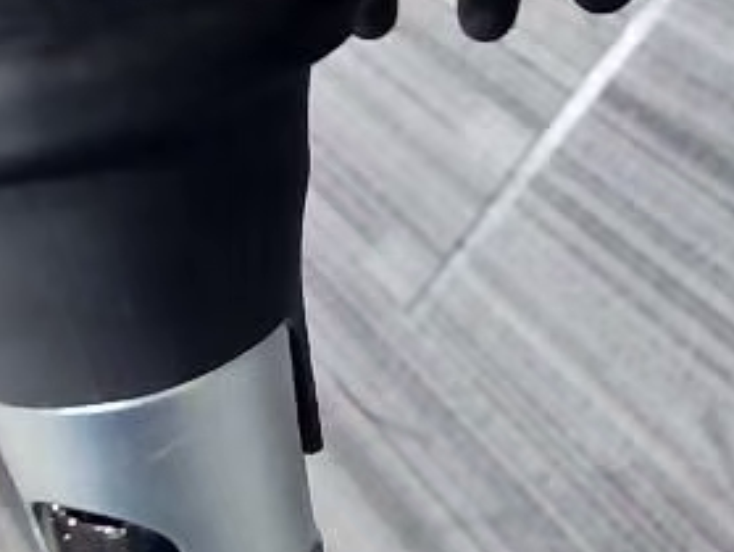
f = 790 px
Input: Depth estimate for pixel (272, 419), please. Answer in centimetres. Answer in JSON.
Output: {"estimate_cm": 6.9}
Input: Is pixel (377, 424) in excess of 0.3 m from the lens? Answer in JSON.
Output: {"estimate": true}
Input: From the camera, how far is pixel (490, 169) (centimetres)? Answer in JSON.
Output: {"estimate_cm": 54.7}
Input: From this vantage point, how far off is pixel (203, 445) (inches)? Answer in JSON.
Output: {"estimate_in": 2.5}
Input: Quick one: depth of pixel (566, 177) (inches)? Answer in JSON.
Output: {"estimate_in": 20.4}
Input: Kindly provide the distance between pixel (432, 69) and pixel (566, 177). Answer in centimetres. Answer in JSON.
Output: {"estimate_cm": 13.6}
